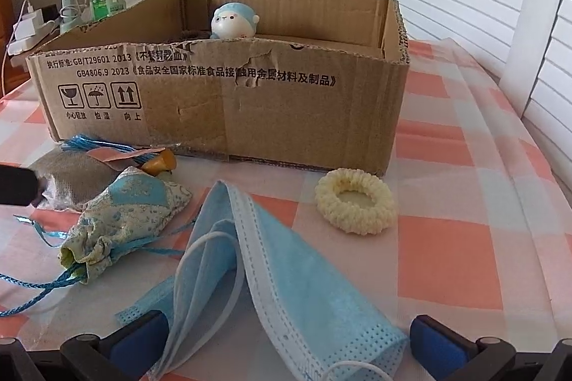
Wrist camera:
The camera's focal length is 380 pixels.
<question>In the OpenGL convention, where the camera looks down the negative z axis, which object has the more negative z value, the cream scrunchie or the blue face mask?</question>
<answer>the cream scrunchie</answer>
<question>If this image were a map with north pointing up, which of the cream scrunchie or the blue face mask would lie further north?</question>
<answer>the cream scrunchie</answer>
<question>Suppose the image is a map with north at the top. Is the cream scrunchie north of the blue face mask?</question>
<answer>yes</answer>
